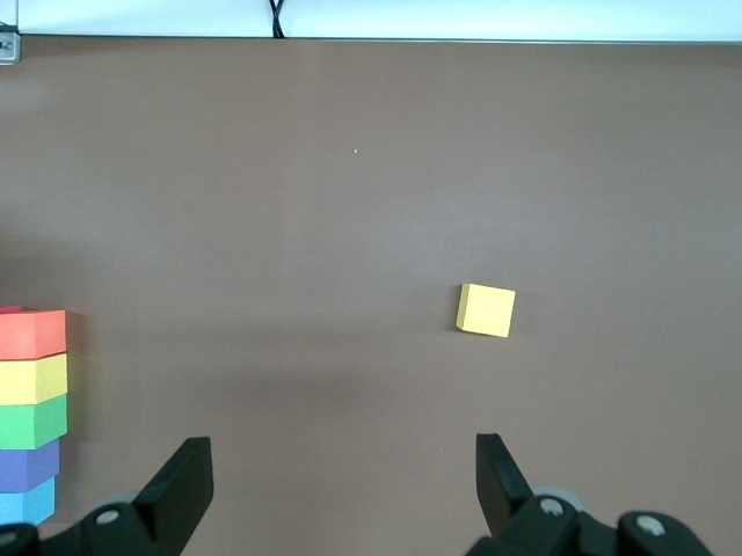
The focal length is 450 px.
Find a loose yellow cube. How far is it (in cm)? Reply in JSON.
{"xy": [486, 311], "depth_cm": 58.6}
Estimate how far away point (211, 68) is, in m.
0.655
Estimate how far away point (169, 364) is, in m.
0.663
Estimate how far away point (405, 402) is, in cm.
65.1
